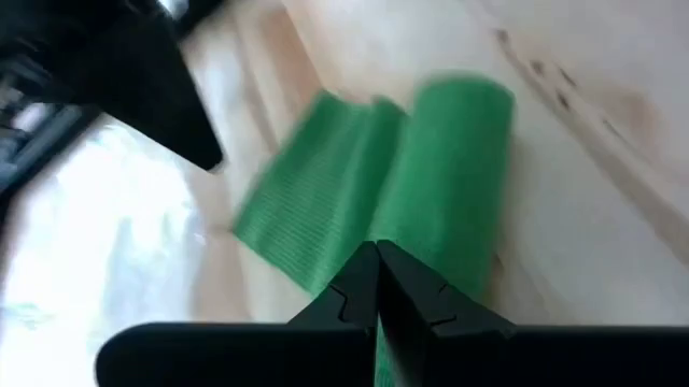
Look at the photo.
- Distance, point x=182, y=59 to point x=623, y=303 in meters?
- 0.184 meters
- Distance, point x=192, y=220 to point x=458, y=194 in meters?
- 0.186 meters
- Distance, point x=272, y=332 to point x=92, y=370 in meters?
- 0.278 meters
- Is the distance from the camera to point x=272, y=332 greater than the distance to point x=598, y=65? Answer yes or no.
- no
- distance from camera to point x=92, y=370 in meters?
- 0.233 meters
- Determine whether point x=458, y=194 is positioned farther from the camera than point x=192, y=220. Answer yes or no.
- no
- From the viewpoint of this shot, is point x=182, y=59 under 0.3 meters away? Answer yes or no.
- yes
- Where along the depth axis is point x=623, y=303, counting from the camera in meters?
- 0.112 meters
